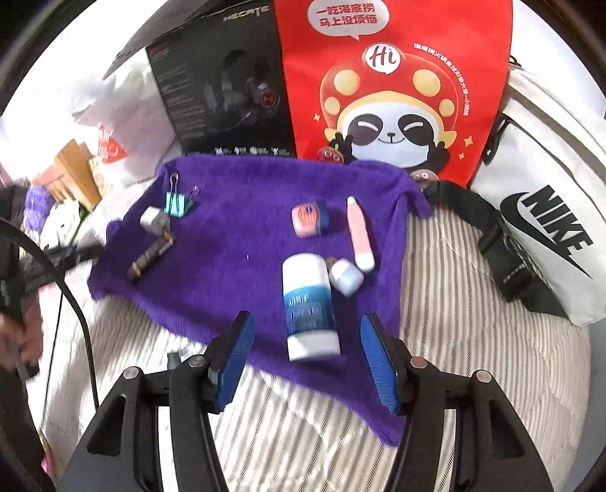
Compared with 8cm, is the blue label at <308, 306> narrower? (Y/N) Y
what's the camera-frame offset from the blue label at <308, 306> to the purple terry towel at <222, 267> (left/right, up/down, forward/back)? 8.5cm to the left, 2.3cm up, 6.5cm forward
